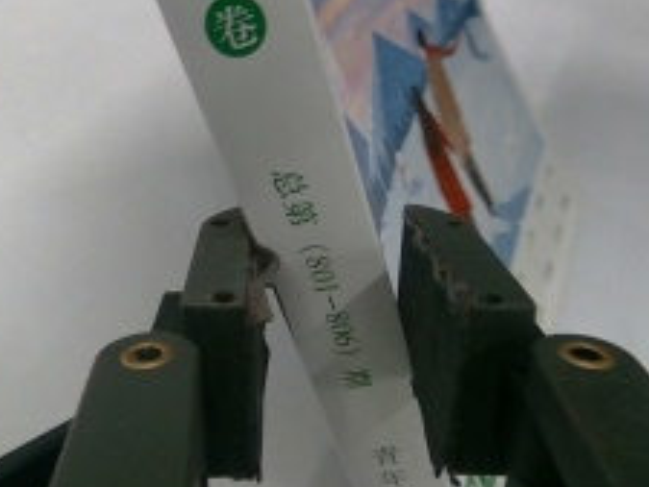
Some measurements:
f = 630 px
* **measured depth of the point at column 431, row 422:** 4 inches
* **the point at column 402, row 450 depth (from camera):** 5 inches
* **distance the point at column 529, row 4 to the point at column 428, row 312:** 14 inches
* **camera depth of the point at column 428, row 312:** 4 inches
* **distance from the point at column 468, row 433 to the point at column 180, row 116:** 8 inches
* **distance from camera to the point at column 180, row 116:** 10 inches
* **distance the point at column 431, row 422 to the point at column 12, row 479:** 2 inches
* **shallower of the point at column 12, row 479 and the point at column 468, row 433:** The point at column 12, row 479
